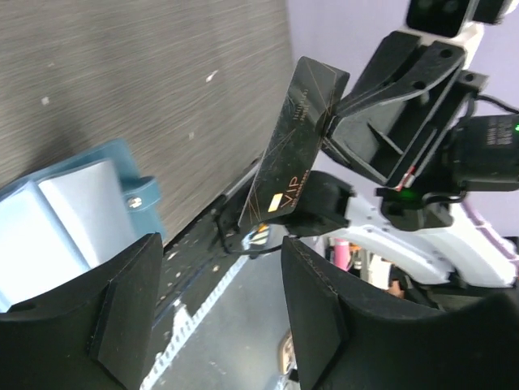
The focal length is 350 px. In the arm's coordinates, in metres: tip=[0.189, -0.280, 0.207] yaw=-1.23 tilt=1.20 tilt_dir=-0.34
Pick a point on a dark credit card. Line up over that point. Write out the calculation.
Dark credit card: at (318, 83)
Where the gripper would land: (0, 213)
Gap right in the picture ≈ 0.039 m
Gap up in the picture ≈ 0.070 m
Picture right, in the arm's axes = (cos(yaw), sin(yaw)) = (cos(-1.23), sin(-1.23)) = (0.334, -0.942)
Picture up, in the arm's axes = (-sin(yaw), cos(yaw)) = (0.942, 0.334)
Move = gap right · picture right + gap up · picture up = 0.039 · (0.334, -0.942) + 0.070 · (0.942, 0.334) = (0.079, -0.013) m
Goal = tip + move = (0.189, -0.280) + (0.079, -0.013) = (0.268, -0.293) m
Length of the move = √(0.079² + (-0.013)²) = 0.080 m
Lined up before moving (within 0.02 m)? 0.080 ≥ 0.02, so no
